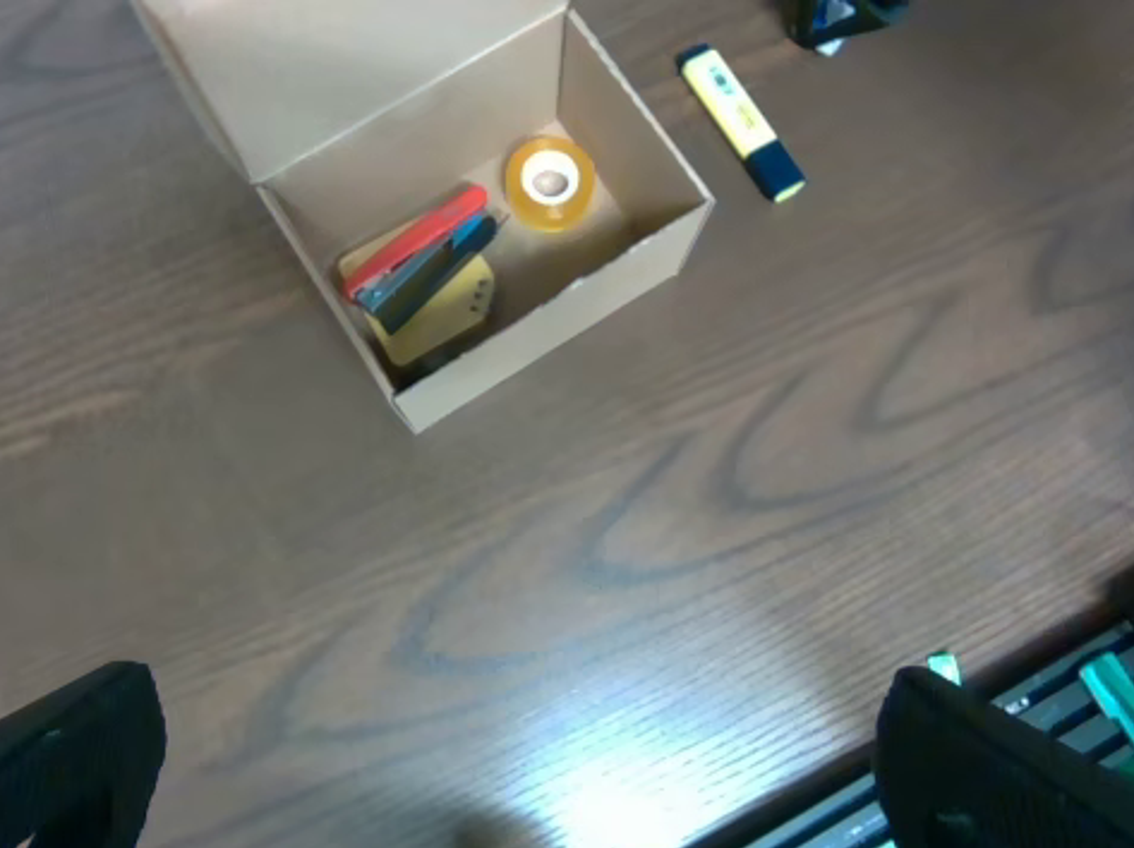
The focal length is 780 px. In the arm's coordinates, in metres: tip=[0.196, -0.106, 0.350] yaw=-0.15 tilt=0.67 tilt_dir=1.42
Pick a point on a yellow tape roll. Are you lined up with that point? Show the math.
Yellow tape roll: at (550, 176)
Going straight down, the gripper lands at: (509, 620)
Error right in the picture: about 0.024 m
Error up in the picture: about 0.271 m
Picture right, in the arm's axes = (cos(yaw), sin(yaw)) = (cos(-0.15), sin(-0.15)) = (0.989, -0.149)
Picture up, in the arm's axes = (-sin(yaw), cos(yaw)) = (0.149, 0.989)
Move = error right * picture right + error up * picture up = 0.024 * (0.989, -0.149) + 0.271 * (0.149, 0.989) = (0.064, 0.264) m
New position = tip + move = (0.196, -0.106) + (0.064, 0.264) = (0.260, 0.158) m
Length of the move = sqrt(0.064^2 + 0.264^2) = 0.272 m
Lined up (within 0.02 m)? 0.272 >= 0.02, so no
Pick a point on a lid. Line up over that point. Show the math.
Lid: at (300, 63)
Going straight down, the gripper lands at: (509, 620)
Error right in the picture: about -0.113 m
Error up in the picture: about 0.290 m
Picture right, in the arm's axes = (cos(yaw), sin(yaw)) = (cos(-0.15), sin(-0.15)) = (0.989, -0.149)
Picture up, in the arm's axes = (-sin(yaw), cos(yaw)) = (0.149, 0.989)
Move = error right * picture right + error up * picture up = -0.113 * (0.989, -0.149) + 0.290 * (0.149, 0.989) = (-0.069, 0.304) m
New position = tip + move = (0.196, -0.106) + (-0.069, 0.304) = (0.127, 0.198) m
Length of the move = sqrt((-0.069)^2 + 0.304^2) = 0.312 m
Lined up before the move (within 0.02 m)? 0.312 >= 0.02, so no
